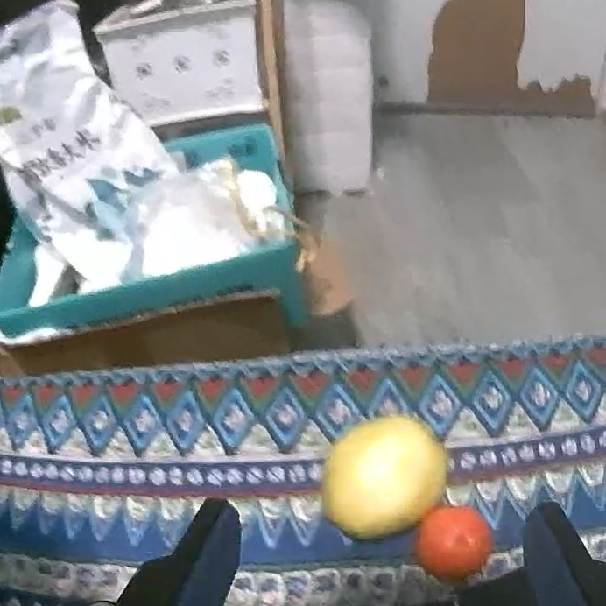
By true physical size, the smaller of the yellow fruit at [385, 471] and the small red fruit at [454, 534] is the small red fruit.
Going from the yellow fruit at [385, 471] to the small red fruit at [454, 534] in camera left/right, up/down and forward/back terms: 39 millimetres to the right, 37 millimetres down and 4 millimetres back.
